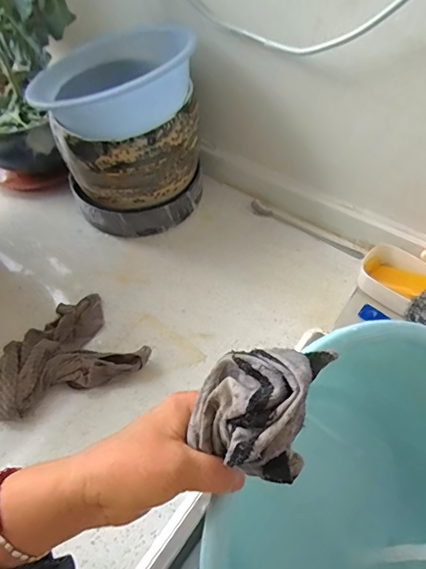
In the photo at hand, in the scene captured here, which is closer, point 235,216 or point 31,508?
point 31,508

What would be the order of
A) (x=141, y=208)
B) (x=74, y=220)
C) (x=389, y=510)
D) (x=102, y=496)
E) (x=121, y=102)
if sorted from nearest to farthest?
1. (x=102, y=496)
2. (x=389, y=510)
3. (x=121, y=102)
4. (x=141, y=208)
5. (x=74, y=220)

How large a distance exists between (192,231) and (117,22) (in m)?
0.33

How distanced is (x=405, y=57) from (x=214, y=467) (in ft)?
1.54

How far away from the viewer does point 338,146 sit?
622 millimetres

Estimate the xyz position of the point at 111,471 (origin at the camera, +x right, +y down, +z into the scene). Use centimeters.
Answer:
(-6.1, 11.3, 26.2)

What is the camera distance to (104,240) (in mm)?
721

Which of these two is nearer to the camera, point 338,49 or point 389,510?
point 389,510

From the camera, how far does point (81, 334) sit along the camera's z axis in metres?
0.59

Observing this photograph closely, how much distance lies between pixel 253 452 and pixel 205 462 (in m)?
0.05

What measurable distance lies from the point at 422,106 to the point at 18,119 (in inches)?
23.07

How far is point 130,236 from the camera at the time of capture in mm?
686

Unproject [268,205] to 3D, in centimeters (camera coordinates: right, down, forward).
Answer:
(9.3, -13.2, 72.8)

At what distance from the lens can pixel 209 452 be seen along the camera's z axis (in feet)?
0.89

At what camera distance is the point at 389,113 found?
0.54 m

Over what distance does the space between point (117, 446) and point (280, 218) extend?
1.714 ft

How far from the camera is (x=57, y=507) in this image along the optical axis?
26.5 centimetres

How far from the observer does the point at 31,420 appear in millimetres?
528

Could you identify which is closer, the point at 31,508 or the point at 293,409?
the point at 293,409

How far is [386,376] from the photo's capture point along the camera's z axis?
436 mm

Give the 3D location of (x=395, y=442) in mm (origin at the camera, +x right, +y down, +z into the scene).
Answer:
(190, 164, 451)

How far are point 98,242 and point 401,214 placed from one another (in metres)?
0.48

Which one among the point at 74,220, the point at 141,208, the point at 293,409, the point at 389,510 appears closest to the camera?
the point at 293,409
